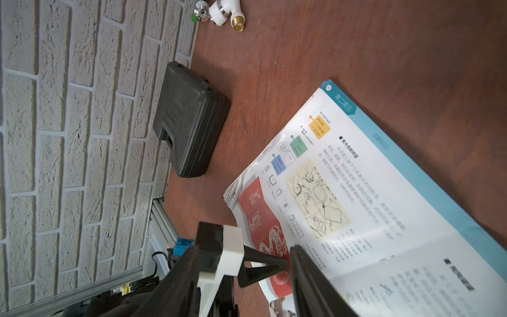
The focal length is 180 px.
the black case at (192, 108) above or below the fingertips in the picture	above
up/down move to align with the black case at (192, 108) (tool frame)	up by 0.9 centimeters
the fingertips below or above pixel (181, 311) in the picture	above
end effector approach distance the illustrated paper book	11.7 centimeters
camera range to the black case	35.5 centimeters
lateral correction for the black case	left
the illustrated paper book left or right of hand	right
